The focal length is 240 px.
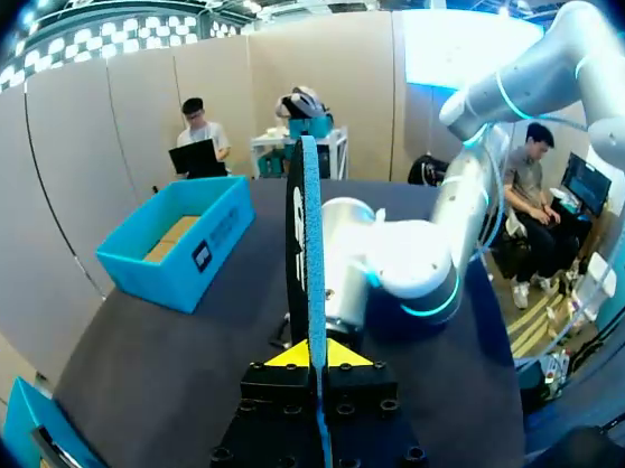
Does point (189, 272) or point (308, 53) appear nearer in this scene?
point (189, 272)

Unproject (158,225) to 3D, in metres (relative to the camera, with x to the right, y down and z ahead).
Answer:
(-0.494, -0.035, 0.645)

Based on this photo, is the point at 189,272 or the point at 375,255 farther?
the point at 189,272

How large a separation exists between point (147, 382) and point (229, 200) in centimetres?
45.2

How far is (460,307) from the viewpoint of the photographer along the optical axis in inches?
15.37

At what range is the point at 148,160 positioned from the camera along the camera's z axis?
1650mm

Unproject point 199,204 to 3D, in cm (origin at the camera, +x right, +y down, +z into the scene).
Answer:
(-37.4, -10.3, 72.4)

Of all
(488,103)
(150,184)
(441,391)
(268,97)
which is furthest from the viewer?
(268,97)

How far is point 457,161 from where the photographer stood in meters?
0.38

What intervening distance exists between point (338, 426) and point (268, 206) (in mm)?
745

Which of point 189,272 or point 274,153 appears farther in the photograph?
point 274,153

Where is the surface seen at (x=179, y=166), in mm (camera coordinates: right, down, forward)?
(-1050, -550, 1617)

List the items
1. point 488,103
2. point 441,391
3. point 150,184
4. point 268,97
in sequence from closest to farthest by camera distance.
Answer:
point 441,391 → point 488,103 → point 150,184 → point 268,97

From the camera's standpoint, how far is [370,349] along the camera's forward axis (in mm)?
350

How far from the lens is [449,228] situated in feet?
1.04

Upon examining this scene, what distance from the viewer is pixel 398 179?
7.180 feet

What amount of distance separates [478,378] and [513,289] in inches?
58.81

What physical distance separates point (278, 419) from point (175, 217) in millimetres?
816

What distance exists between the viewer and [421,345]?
342mm

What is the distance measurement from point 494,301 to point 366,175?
205.9 cm

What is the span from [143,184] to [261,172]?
1119mm

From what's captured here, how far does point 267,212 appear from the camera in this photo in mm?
739

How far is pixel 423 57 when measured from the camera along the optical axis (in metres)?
1.21
